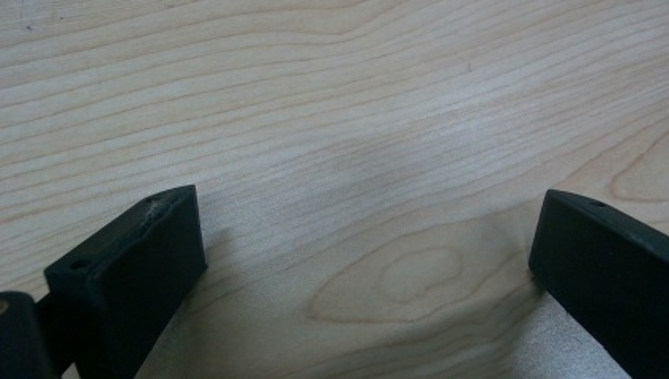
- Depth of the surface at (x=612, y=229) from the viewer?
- Its depth is about 0.063 meters.
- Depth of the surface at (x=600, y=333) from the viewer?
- Its depth is about 0.067 meters.
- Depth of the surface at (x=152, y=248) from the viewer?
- Its depth is about 0.066 meters.
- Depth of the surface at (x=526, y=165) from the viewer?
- Its depth is about 0.109 meters.
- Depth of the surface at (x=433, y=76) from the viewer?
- Its depth is about 0.125 meters.
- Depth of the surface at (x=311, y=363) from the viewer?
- Its depth is about 0.086 meters.
